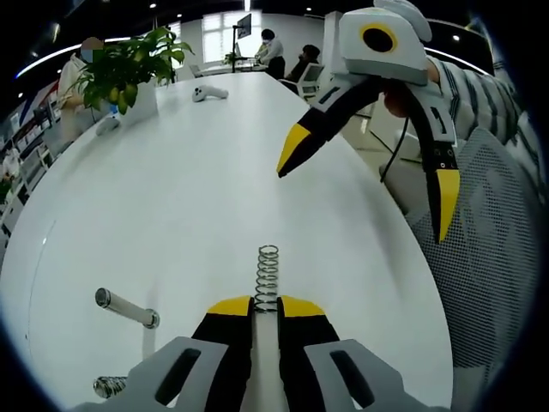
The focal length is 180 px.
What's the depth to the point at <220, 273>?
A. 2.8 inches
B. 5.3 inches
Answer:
B
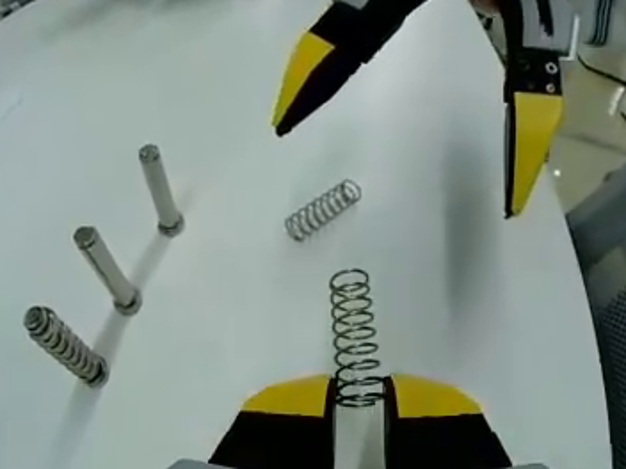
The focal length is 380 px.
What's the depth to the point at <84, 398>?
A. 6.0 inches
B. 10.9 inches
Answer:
A
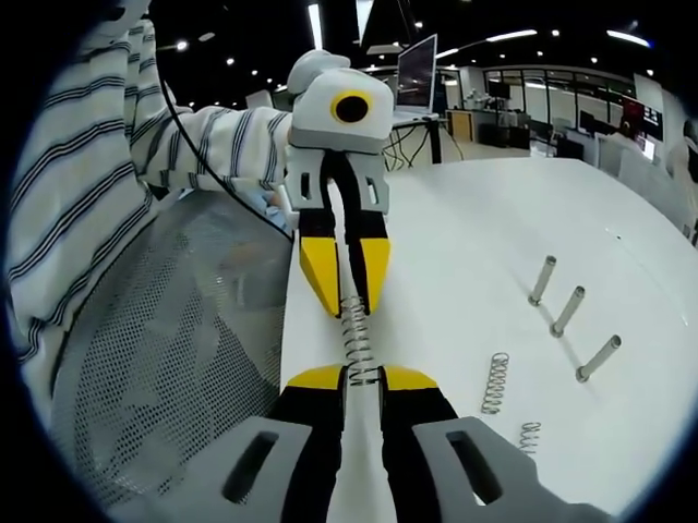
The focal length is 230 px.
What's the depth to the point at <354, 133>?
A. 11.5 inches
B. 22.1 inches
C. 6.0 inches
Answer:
C
